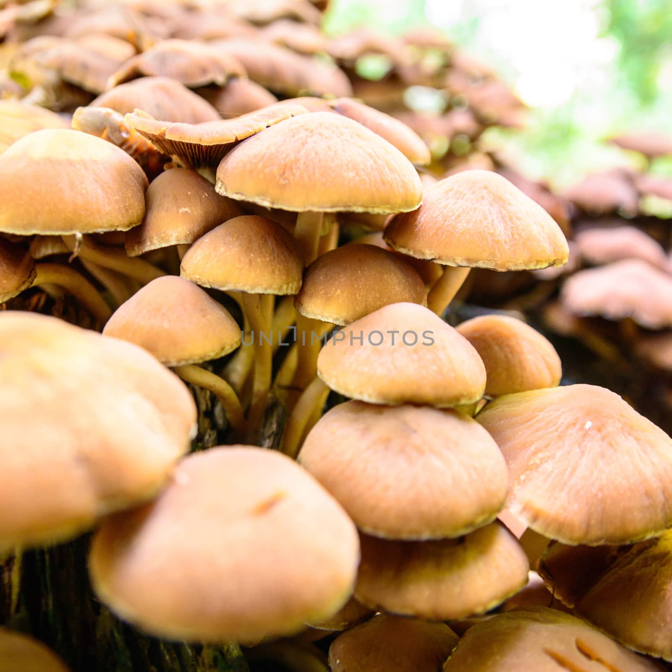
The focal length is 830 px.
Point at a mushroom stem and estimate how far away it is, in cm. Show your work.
Pixel: (116, 259)
Endpoints: (62, 237), (160, 277)
Size in pixels = sqrt((160 - 62)**2 + (277 - 237)**2) = 106 px
Actual size ~ 2.8 cm
Depth = focal length * actual size / size in pixels = 830 * 2.8 / 106 = 21.9 cm
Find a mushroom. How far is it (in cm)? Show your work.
Pixel: (228, 550)
Endpoints: (90, 573), (355, 532)
Size in pixels = sqrt((355 - 90)**2 + (573 - 532)**2) = 268 px
Actual size ~ 4.4 cm
Depth = focal length * actual size / size in pixels = 830 * 4.4 / 268 = 13.6 cm
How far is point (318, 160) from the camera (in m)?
0.185
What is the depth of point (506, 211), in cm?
20.0
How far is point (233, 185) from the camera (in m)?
0.188
